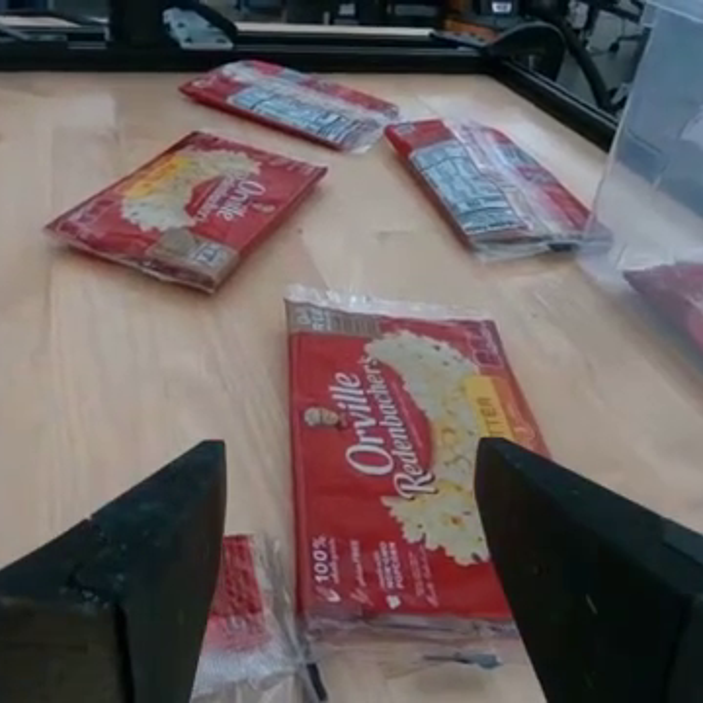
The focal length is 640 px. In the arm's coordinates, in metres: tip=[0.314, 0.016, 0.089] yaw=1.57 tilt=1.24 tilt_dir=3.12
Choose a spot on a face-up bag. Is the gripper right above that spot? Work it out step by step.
Face-up bag: pixel (407, 473)
Spot straight below the gripper: below the image
Offset right in the image ≈ 0.036 m
Offset up in the image ≈ 0.075 m
Image right, in the arm's axes = (cos(yaw), sin(yaw)) = (cos(1.57), sin(1.57)) = (0.001, 1.000)
Image up, in the arm's axes = (-sin(yaw), cos(yaw)) = (-1.000, 0.001)
Move = offset right · image right + offset up · image up = 0.036 · (0.001, 1.000) + 0.075 · (-1.000, 0.001) = (-0.075, 0.036) m
New position = tip + move = (0.314, 0.016) + (-0.075, 0.036) = (0.239, 0.052) m
Length of the move = √((-0.075)² + 0.036²) = 0.083 m
Lined up (within 0.02 m)? 0.083 ≥ 0.02, so no
